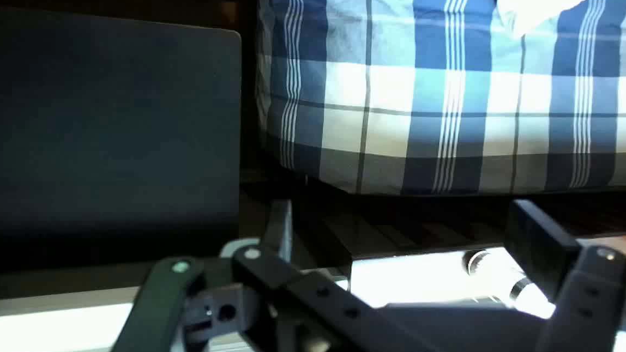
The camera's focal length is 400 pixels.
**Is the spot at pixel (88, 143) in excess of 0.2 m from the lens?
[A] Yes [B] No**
A

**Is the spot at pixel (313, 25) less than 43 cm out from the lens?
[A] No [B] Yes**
A

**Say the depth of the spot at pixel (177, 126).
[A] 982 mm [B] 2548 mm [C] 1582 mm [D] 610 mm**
D

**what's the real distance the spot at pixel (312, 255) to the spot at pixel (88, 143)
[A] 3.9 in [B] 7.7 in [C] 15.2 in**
C

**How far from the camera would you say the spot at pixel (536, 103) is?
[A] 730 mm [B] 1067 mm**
A

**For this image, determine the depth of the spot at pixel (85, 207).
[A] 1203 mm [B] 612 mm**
B

